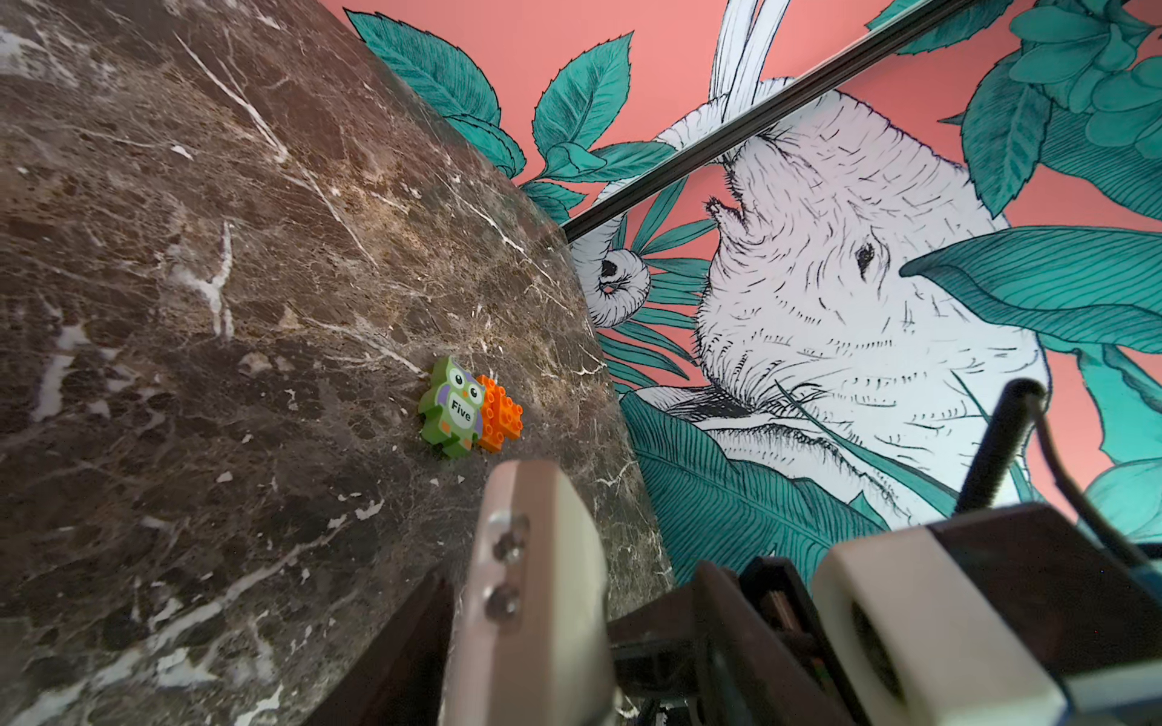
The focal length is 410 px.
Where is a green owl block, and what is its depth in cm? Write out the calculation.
Pixel: (454, 399)
Endpoints: (427, 440), (473, 380)
Apparent span = sqrt((473 - 427)**2 + (440 - 380)**2) = 76 px
Physical span ~ 6.5 cm
Distance from the camera = focal length * physical span / apparent span = 410 * 6.5 / 76 = 35.1 cm
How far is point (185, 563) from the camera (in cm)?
17.1
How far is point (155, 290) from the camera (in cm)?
19.7
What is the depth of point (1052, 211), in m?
0.585
